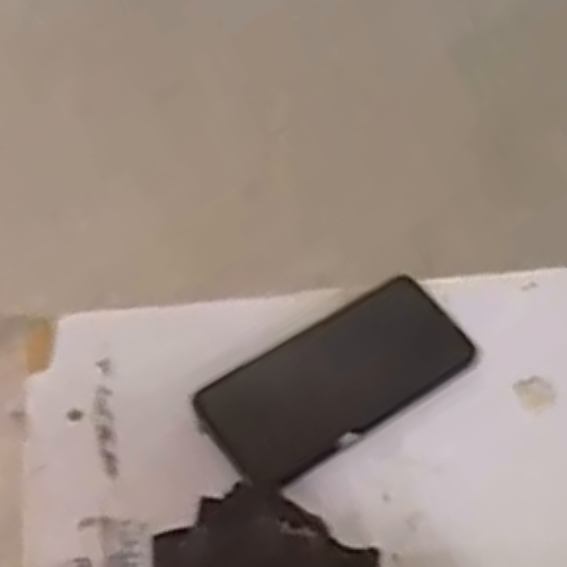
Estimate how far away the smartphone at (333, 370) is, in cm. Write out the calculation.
Edges: (221, 451), (443, 308)
True size across the view ≈ 15.8 cm
Size in pixels = sqrt((443 - 221)^2 + (451 - 308)^2) = 264 px
Focal length ≈ 1210 px
Distance from the camera = focal length * true size / size in pixels = 1210 * 15.8 / 264 = 72.4 cm
